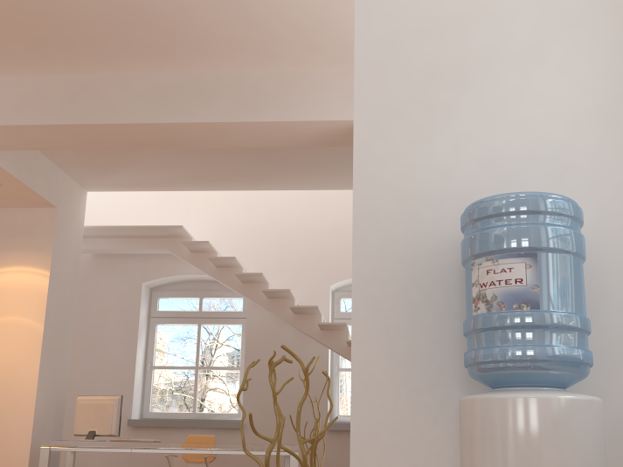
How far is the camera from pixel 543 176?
2733 mm

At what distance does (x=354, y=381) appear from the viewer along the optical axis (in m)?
2.61

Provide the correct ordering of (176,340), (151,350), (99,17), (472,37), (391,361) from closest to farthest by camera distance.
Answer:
1. (391,361)
2. (472,37)
3. (99,17)
4. (151,350)
5. (176,340)

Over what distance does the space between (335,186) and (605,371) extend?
573 centimetres

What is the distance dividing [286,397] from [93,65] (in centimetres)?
469

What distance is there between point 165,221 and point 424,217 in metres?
7.26

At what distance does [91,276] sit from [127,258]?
1.60 feet

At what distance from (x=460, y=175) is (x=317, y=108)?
9.57 feet

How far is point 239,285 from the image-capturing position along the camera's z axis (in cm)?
866

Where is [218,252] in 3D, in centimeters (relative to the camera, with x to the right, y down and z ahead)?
(-106, 22, 880)

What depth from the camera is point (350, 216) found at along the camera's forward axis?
31.0ft

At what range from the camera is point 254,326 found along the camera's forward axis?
9.19m

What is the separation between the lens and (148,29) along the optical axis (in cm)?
516

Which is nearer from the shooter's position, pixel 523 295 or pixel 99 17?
pixel 523 295

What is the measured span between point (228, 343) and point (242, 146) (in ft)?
18.9

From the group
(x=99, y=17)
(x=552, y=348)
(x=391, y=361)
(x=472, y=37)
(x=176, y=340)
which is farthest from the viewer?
(x=176, y=340)

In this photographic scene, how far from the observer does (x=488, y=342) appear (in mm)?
2227

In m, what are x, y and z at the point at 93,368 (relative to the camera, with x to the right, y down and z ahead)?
(-2.60, 1.61, 9.24)

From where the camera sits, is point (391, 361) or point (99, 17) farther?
point (99, 17)

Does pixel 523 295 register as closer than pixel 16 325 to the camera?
Yes

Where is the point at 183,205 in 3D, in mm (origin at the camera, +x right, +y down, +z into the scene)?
(-1588, -348, 9685)

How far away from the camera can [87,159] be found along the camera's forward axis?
24.8 ft

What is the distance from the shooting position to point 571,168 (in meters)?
2.73
